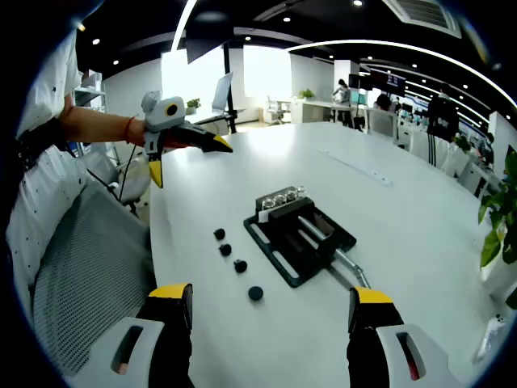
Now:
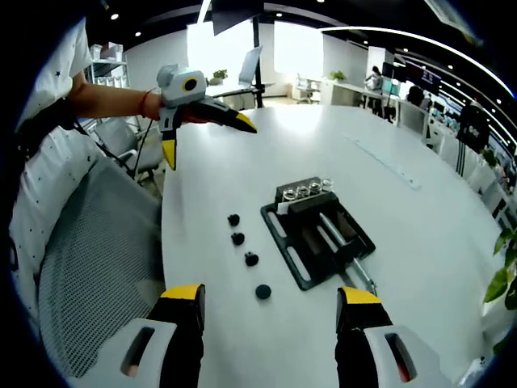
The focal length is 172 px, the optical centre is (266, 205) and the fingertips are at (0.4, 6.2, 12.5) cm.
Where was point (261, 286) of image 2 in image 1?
[253, 288]
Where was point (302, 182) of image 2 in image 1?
[278, 192]
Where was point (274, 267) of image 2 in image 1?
[262, 270]
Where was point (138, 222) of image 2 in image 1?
[128, 247]
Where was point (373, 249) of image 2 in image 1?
[354, 242]
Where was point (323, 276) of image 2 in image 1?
[310, 272]
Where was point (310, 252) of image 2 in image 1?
[294, 251]
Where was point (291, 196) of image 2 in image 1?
[269, 204]
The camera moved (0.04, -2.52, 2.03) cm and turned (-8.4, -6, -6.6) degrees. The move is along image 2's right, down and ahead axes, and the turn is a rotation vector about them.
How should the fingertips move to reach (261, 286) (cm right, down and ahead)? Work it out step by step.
Same point in image 1: (253, 288)
Lens distortion: small
Without the rotation = (253, 288) rotated by (8.4, 6, 6.6) degrees = (264, 258)
Disparity in y = 258 − 286 = -28 px
Pixels from centre = 258 − 205 = 53 px
Depth = (focal length × move down − pixels from centre × move ahead) / disparity = (172 × (-2.52) − 53 × 2.03) / (-28) = (-433.44 − 107.59) / (-28) = -541.03 / (-28) = 19.3 cm
Right of the camera ≈ -0.6 cm
Down from the camera ≈ 9.9 cm
From the fingertips = (right, down, depth) − fingertips = (-0.6, 9.9, 19.3) − (0.4, 6.2, 12.5) = (-1.0, 3.7, 6.8) cm
Between the fingers? no
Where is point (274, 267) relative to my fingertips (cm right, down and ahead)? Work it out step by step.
Same point in image 1: (262, 270)
Lens distortion: small
Without the rotation = (262, 270) rotated by (8.4, 6, 6.6) degrees = (274, 243)
Disparity in y = 243 − 267 = -24 px
Pixels from centre = 243 − 205 = 38 px
Depth = (focal length × move down − pixels from centre × move ahead) / disparity = (172 × (-2.52) − 38 × 2.03) / (-24) = (-433.44 − 77.14) / (-24) = -510.58 / (-24) = 21.3 cm
Right of the camera ≈ 0.9 cm
Down from the camera ≈ 7.9 cm
From the fingertips = (right, down, depth) − fingertips = (0.9, 7.9, 21.3) − (0.4, 6.2, 12.5) = (0.5, 1.7, 8.8) cm
Between the fingers? no
